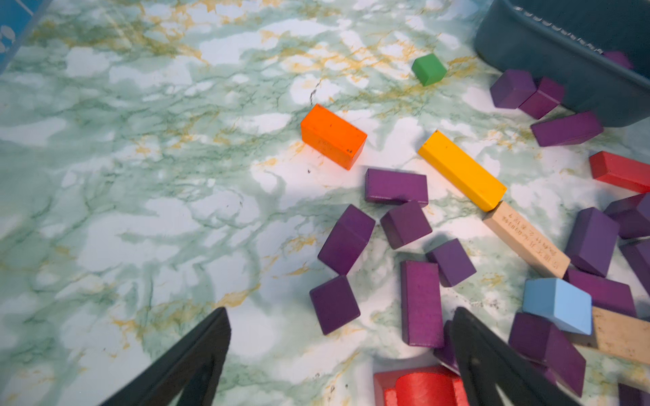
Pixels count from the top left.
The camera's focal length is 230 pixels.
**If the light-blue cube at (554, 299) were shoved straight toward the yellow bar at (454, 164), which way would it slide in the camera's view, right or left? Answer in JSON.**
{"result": "left"}

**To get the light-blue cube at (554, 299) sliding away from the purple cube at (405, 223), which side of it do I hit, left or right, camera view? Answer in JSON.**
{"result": "left"}

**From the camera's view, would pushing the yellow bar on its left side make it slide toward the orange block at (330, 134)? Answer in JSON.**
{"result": "no"}

